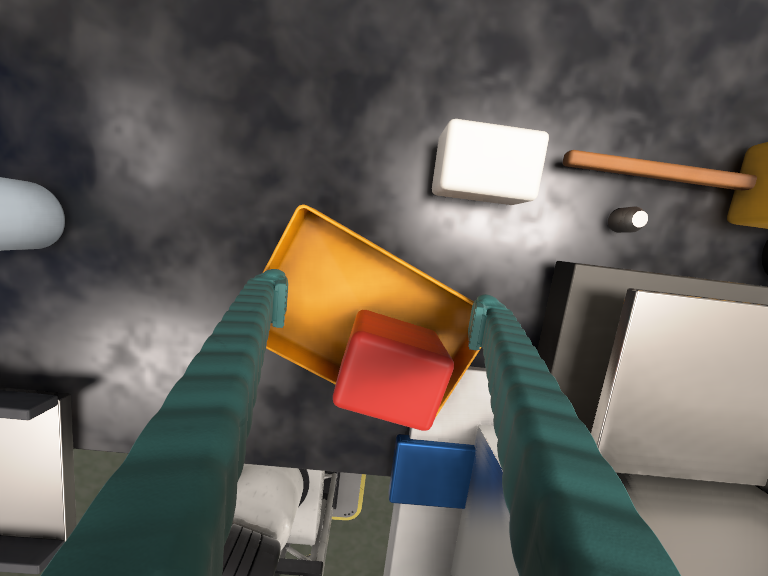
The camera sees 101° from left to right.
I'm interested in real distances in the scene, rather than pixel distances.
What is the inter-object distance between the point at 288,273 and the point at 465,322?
0.198 metres

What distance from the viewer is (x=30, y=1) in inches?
11.39

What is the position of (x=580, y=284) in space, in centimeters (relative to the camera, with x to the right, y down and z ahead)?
(19.3, -0.3, 31.1)

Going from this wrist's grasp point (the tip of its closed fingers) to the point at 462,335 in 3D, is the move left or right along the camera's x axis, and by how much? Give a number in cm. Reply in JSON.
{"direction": "right", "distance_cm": 9.1}

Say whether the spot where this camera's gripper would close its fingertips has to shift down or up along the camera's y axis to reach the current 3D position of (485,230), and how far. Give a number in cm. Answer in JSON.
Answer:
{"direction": "up", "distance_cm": 7.8}

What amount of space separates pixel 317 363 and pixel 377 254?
0.130 meters

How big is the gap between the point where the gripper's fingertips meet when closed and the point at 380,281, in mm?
43

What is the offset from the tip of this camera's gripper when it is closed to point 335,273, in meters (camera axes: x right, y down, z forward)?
(-0.047, -0.033, 0.032)

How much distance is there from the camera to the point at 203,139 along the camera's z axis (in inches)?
12.30

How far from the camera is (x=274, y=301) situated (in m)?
0.258

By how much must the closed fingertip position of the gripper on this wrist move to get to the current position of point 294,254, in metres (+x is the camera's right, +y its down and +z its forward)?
(-0.089, -0.053, 0.028)

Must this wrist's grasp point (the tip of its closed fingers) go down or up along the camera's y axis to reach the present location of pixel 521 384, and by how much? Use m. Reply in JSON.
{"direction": "down", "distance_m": 0.022}

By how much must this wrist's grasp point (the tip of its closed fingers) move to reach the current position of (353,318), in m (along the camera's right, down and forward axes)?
(-0.029, 0.015, 0.041)

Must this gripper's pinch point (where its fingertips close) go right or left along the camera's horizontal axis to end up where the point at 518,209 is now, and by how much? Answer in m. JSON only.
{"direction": "right", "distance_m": 0.145}

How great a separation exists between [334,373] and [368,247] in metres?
0.136

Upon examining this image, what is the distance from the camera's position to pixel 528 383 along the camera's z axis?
0.132 m

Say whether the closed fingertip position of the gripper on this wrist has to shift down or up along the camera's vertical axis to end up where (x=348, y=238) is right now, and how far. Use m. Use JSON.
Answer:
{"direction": "up", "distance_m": 0.069}

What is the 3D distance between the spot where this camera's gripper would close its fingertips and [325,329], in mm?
78

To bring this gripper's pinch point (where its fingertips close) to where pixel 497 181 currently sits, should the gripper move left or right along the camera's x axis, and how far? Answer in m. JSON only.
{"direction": "right", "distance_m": 0.104}

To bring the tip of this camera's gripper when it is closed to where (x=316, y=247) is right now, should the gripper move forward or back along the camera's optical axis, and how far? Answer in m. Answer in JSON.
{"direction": "forward", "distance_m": 0.027}
